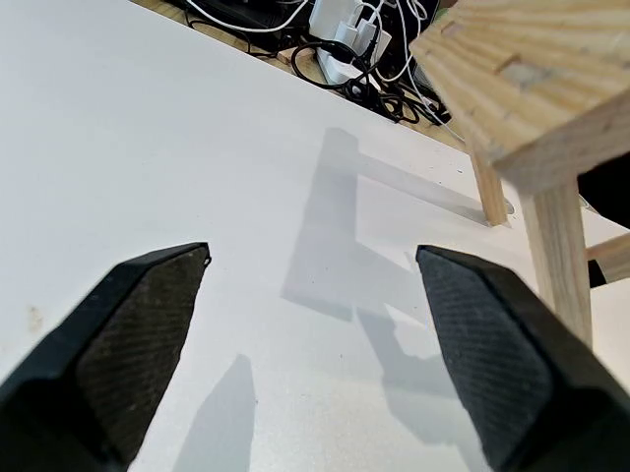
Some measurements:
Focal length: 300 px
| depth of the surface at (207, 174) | 21.1 centimeters |
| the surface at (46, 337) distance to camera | 5.1 centimeters |
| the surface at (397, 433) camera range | 15.1 centimeters |
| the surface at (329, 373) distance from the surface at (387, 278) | 9.3 centimeters |
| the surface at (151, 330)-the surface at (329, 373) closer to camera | the surface at (151, 330) |
